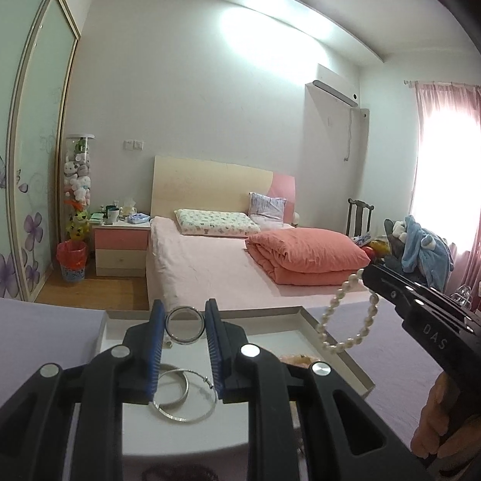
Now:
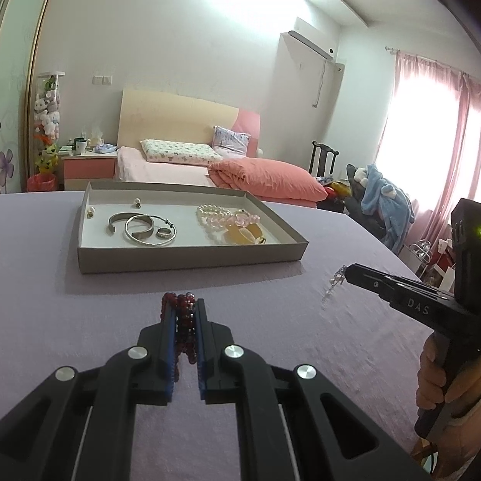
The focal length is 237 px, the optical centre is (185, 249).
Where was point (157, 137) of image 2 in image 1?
[191, 207]
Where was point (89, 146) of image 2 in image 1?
[122, 215]
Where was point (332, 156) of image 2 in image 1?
[367, 211]
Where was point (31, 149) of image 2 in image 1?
[62, 213]
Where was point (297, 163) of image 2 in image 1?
[335, 226]
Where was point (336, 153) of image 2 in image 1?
[371, 208]
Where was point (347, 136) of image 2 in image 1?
[381, 189]
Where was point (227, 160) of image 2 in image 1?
[266, 233]
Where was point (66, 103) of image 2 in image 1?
[97, 168]
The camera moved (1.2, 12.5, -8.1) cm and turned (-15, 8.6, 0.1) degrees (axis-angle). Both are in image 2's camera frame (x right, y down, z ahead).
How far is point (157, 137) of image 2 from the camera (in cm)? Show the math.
In image 1: (191, 207)
Lens distortion: too large to triangulate
Depth ~ 205.3 cm
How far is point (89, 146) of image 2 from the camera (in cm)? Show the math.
In image 1: (122, 215)
Lens distortion: too large to triangulate
Depth ~ 180.7 cm
